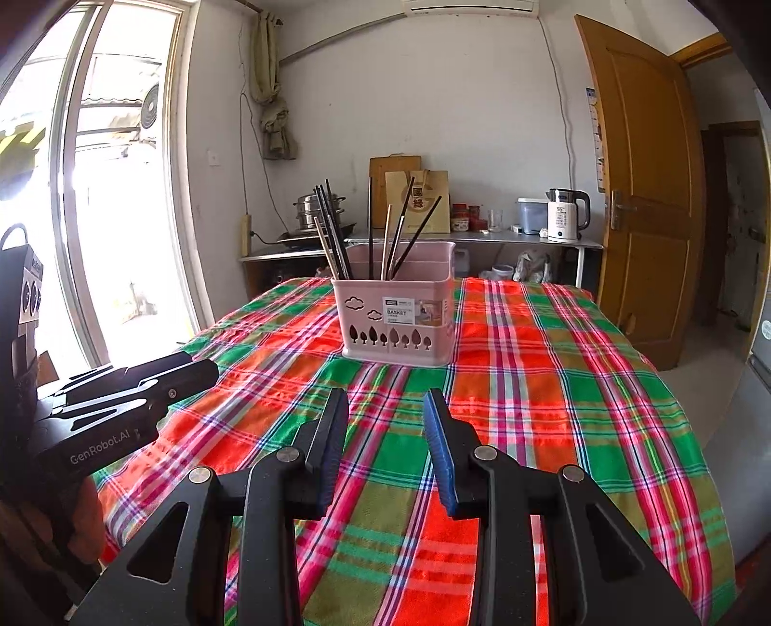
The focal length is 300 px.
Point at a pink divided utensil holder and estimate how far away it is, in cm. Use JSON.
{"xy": [400, 320], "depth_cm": 35.6}
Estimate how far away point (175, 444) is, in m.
0.24
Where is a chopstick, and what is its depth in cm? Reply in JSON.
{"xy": [325, 246], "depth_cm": 37.7}
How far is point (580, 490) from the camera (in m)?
0.06
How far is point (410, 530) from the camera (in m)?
0.17
